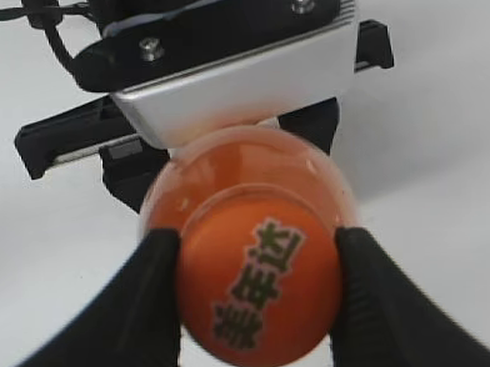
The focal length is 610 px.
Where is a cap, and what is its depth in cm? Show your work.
Location: (260, 293)
Opposite edges: (176, 280), (341, 280)
Span in the image = 341 − 176 = 165 px
True span ≈ 2.9 cm
Depth = focal length × true span / span in the image = 610 × 2.9 / 165 = 10.7 cm
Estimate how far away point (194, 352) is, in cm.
34.3
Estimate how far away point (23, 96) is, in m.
0.337
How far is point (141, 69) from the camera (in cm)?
16.1
